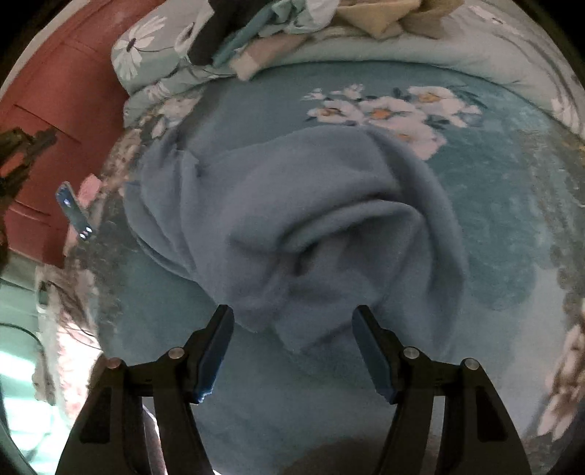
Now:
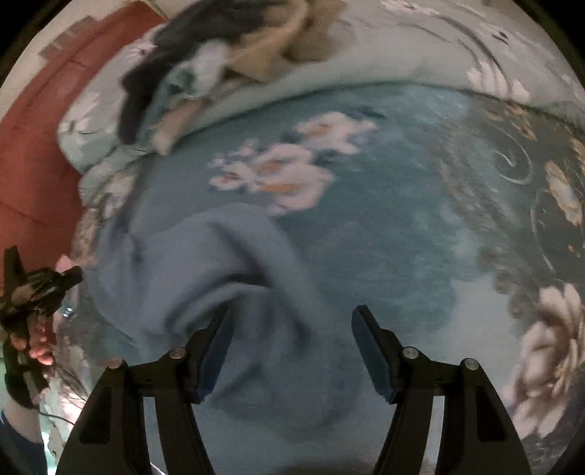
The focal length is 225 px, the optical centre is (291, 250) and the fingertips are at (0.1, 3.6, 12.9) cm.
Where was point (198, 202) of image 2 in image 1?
[290, 129]
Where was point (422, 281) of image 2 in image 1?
[514, 256]
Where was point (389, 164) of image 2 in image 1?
[491, 148]
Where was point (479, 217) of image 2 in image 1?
[553, 219]
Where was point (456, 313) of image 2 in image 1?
[532, 293]
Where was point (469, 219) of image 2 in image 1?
[547, 218]
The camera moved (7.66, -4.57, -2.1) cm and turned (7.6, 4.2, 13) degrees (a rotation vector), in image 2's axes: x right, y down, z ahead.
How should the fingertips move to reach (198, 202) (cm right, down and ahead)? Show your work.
In image 1: (290, 129)
Lens distortion: too large to triangulate
Depth by eye ≈ 28.7 cm
Right of the camera ≈ -12.9 cm
Down from the camera ≈ -6.6 cm
Offset = (right, down, depth) - fingertips = (-12.9, -6.6, 28.7) - (0.1, 3.6, 12.9) = (-13.0, -10.2, 15.8) cm
Is that point where the fingertips would close? no
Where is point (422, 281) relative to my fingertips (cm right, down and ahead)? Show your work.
In image 1: (514, 256)
Lens distortion: too large to triangulate
Depth by eye ≈ 15.7 cm
Right of the camera ≈ 10.5 cm
Down from the camera ≈ 2.5 cm
Offset = (right, down, depth) - fingertips = (10.5, 2.5, 15.7) - (0.1, 3.6, 12.9) = (10.4, -1.1, 2.8) cm
Is that point where the fingertips would close? no
